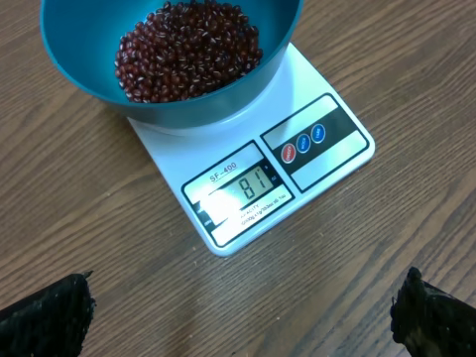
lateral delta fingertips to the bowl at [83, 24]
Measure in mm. Left: 121 mm.
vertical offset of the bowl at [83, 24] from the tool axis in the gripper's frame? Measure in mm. Up: 71 mm.
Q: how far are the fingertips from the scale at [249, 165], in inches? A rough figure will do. ~6 in.
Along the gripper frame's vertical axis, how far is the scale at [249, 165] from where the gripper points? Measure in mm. Down: 27 mm.
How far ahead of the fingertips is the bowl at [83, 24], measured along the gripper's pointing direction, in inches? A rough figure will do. ~7 in.
